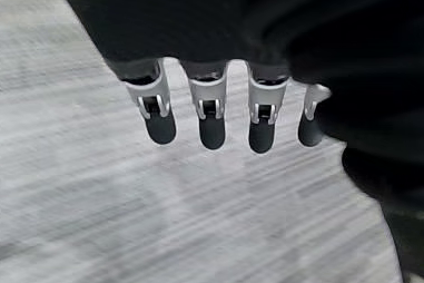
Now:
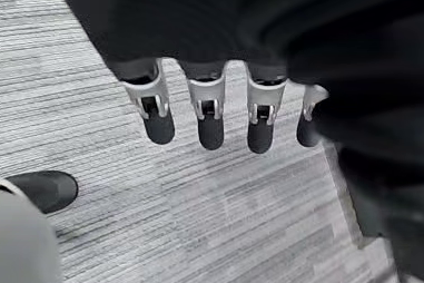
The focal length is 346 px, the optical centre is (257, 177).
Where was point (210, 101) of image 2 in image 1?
on the gripper
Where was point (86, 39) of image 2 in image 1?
hidden
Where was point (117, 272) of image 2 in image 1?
[217, 255]
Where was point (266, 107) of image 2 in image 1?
on the gripper
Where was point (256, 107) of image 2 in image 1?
on the gripper
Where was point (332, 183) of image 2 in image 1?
hidden
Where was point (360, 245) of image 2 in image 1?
hidden
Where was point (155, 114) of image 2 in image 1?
on the gripper
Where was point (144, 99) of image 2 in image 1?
on the gripper
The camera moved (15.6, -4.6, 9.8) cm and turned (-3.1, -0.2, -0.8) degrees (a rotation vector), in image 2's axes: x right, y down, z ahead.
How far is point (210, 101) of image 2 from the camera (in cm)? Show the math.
Same point in image 1: it moves with the camera, so can't triangulate
Depth ≈ 17.3 cm
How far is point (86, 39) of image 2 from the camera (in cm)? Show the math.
Same point in image 1: hidden, so can't triangulate
Depth ≈ 56.6 cm
